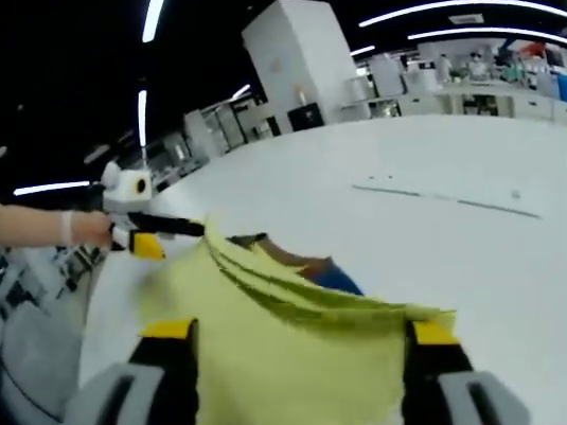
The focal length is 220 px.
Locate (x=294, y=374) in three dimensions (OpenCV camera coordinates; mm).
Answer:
(5, 107, 119)

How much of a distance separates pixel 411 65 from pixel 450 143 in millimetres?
6031

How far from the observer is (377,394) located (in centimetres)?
8.6

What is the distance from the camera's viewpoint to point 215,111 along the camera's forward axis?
5683mm

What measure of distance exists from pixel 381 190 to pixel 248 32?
350.5 cm

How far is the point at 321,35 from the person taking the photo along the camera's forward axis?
2.244 meters

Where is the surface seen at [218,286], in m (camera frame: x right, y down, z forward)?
(-0.075, 0.085, 0.239)

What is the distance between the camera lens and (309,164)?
0.562m

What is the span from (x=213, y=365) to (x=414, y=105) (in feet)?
7.593

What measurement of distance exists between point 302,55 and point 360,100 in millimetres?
899

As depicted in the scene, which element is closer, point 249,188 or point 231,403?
point 231,403

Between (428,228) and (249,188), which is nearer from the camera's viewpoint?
(428,228)

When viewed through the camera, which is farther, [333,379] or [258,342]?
[258,342]

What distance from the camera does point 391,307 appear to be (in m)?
0.118

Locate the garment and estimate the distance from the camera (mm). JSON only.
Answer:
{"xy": [287, 371], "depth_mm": 122}

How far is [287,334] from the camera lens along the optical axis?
0.152 m

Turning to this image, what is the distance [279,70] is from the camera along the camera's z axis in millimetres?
2565

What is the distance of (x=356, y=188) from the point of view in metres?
0.347
